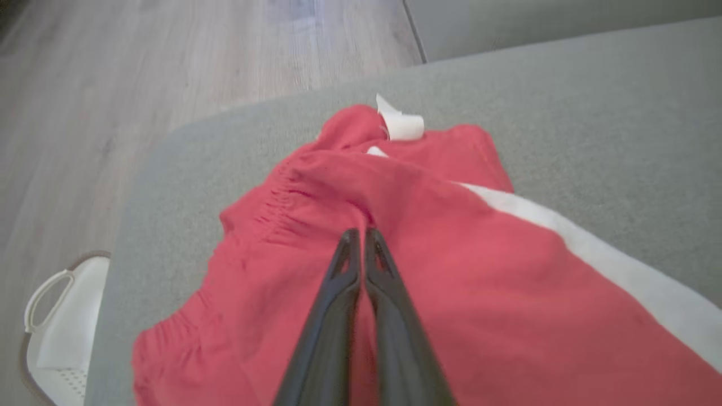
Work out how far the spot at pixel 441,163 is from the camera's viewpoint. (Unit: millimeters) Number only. 178
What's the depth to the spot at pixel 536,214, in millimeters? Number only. 139
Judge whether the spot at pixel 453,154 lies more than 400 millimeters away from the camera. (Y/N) N
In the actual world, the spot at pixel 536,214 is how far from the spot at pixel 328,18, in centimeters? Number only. 109.2
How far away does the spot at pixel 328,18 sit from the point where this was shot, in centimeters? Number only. 95.6
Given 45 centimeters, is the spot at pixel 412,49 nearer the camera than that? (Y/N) N
